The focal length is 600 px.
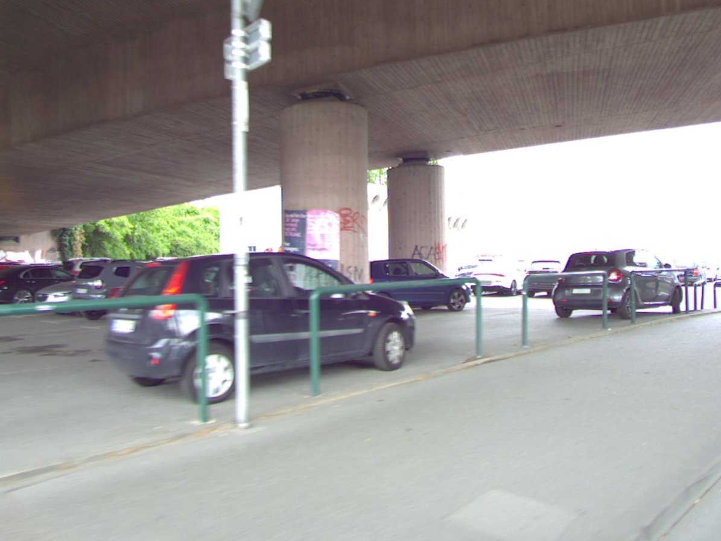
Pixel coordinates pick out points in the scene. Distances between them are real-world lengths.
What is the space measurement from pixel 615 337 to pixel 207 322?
6.79m

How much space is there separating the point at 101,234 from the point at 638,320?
4773cm

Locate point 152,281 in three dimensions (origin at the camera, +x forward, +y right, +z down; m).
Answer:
(6.15, -2.18, 0.11)

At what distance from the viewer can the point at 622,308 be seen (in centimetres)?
1304

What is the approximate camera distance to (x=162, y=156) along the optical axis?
18.2m

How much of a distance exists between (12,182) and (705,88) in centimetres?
2181

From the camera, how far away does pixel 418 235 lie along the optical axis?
62.3ft

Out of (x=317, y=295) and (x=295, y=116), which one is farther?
(x=295, y=116)

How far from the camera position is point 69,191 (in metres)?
23.2

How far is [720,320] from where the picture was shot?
12056mm

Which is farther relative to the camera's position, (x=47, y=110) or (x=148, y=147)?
(x=148, y=147)

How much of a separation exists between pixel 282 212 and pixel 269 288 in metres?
6.75

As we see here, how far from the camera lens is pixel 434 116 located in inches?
623

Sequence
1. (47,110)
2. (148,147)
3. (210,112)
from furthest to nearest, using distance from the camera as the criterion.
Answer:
1. (148,147)
2. (47,110)
3. (210,112)

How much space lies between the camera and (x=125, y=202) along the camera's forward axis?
86.8 feet

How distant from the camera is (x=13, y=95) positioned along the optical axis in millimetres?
16076

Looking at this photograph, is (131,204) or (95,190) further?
(131,204)

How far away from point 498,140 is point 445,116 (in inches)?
138

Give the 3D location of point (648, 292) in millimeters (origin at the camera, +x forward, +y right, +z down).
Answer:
(13781, 6322, 453)

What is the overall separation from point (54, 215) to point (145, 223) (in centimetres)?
2648

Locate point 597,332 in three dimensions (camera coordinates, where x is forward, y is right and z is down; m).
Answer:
(10.11, 3.82, 0.97)

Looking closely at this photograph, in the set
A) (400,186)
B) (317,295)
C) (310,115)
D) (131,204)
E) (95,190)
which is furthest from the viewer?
(131,204)

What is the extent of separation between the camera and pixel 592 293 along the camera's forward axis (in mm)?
13326
